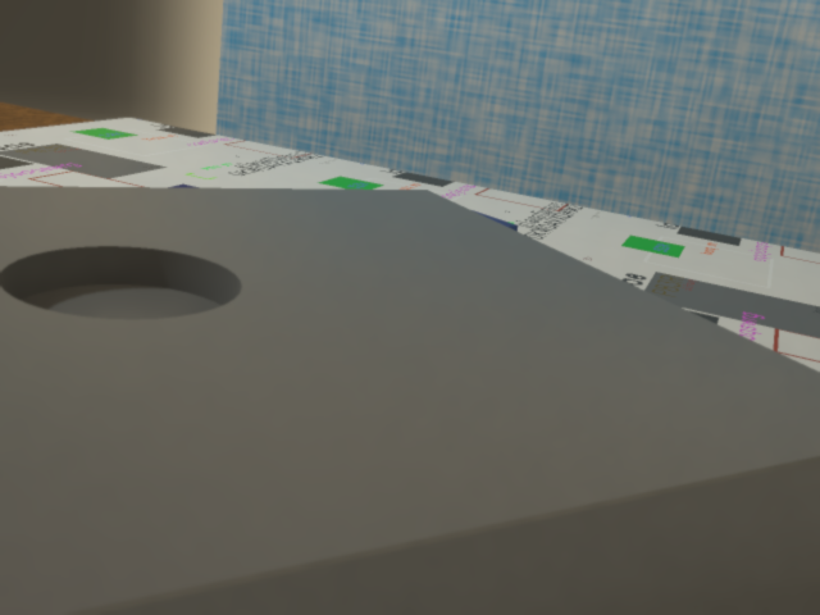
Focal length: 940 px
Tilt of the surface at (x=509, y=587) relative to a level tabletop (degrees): 90
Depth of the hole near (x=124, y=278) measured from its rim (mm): 9
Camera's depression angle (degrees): 18
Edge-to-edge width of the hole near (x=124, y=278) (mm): 48
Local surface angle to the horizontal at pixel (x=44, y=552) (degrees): 0
